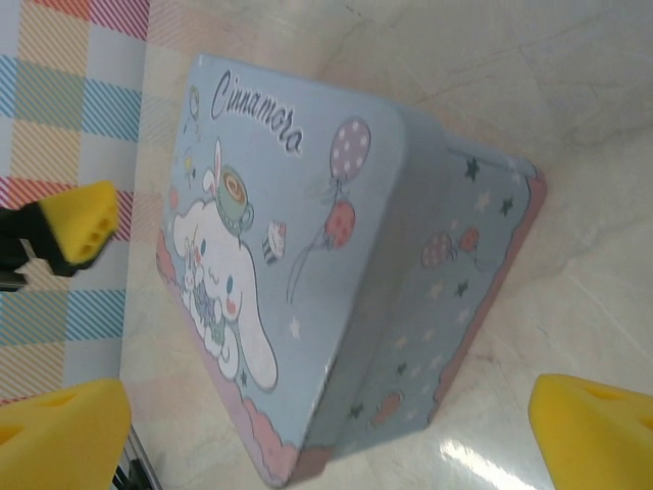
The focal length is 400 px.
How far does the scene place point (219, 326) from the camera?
17.2 cm

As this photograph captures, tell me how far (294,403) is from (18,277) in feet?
0.847

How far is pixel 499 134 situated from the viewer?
0.153 meters

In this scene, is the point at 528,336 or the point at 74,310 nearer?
the point at 528,336

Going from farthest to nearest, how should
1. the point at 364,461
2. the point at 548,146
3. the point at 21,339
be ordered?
the point at 21,339, the point at 364,461, the point at 548,146

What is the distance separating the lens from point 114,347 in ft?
2.367

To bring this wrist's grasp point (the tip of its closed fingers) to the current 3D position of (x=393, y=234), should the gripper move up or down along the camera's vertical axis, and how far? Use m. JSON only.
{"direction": "up", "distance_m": 0.038}

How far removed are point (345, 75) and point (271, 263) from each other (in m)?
0.143

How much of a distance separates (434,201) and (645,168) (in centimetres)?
6.8

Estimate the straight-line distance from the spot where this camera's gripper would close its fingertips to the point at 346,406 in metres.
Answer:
0.037

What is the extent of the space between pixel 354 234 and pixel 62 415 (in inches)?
2.89

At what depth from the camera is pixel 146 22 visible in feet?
2.278

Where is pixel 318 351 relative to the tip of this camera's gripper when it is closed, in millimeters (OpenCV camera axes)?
(-2, -5, 24)

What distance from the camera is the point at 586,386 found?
0.081 m

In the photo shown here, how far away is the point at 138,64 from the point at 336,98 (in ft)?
2.357

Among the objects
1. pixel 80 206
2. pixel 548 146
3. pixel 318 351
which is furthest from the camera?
pixel 80 206

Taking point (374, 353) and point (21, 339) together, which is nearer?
point (374, 353)

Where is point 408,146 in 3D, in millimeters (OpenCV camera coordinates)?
(20, -23, 94)

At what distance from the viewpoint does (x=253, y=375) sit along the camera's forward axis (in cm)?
14.7

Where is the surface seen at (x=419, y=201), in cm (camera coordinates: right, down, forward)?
(2.5, -1.1, 10.1)

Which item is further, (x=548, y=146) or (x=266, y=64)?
(x=266, y=64)

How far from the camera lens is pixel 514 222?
13.4 cm

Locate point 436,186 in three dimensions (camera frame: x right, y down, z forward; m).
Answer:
(0.029, -0.015, 0.101)

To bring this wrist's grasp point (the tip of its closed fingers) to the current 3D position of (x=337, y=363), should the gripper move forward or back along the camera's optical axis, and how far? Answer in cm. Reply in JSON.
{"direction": "forward", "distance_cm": 2.0}

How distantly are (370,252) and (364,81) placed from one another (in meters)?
0.147

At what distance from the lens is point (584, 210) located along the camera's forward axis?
5.07 inches

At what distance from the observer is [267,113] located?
0.143 m
